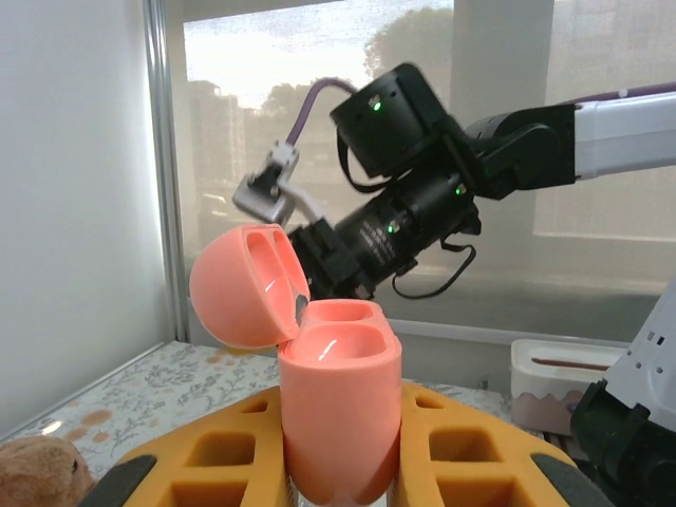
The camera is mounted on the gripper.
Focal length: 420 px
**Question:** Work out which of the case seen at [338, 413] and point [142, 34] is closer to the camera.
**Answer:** case seen at [338, 413]

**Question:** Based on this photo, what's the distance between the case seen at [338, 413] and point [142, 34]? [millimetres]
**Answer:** 958

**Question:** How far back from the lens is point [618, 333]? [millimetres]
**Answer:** 731

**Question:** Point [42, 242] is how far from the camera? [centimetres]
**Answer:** 66.0

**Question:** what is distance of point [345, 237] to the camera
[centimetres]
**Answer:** 29.2

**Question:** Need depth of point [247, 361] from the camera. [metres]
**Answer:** 0.795

